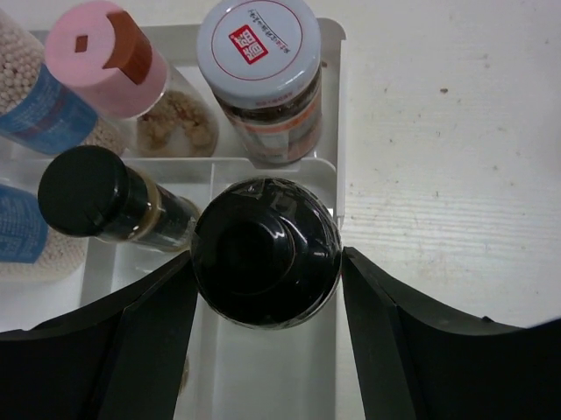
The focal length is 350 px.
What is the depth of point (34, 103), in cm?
18.5
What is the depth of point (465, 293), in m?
0.222
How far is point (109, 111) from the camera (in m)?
0.176
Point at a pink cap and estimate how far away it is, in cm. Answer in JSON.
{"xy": [100, 54], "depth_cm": 15.9}
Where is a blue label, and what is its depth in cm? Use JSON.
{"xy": [24, 229], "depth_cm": 19.5}
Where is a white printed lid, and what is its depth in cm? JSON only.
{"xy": [258, 45], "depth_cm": 16.3}
